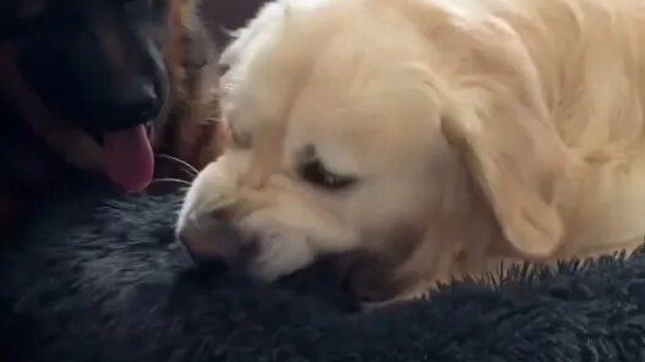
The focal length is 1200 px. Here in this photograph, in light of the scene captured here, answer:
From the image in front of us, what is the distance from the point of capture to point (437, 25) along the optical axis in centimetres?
126

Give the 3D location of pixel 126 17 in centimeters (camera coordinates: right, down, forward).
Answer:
(-24, -20, 149)

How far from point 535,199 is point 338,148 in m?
0.22

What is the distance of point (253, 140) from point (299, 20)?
0.44 ft

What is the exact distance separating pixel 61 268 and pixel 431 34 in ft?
1.51

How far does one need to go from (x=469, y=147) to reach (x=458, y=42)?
126 mm

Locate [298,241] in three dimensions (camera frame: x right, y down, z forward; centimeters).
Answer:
(-2, 6, 120)

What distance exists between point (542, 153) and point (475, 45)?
135 millimetres

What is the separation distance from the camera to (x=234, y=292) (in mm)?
1195

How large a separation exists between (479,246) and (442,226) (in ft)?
0.19

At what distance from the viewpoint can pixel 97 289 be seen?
1.26 metres

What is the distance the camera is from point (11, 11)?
1.41 metres

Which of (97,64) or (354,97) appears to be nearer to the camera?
(354,97)

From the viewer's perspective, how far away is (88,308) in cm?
125

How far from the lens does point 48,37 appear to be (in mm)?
1427

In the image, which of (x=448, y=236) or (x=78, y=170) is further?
(x=78, y=170)

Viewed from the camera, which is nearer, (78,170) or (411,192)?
(411,192)

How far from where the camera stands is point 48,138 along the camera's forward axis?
1525mm

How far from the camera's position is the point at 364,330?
1.14 m

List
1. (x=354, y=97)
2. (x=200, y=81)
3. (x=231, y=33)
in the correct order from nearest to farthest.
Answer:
(x=354, y=97) < (x=200, y=81) < (x=231, y=33)

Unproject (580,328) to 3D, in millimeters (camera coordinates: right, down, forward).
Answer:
(241, 137, 1116)

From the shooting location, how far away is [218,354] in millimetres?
1144

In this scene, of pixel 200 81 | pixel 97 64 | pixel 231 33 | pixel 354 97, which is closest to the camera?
pixel 354 97
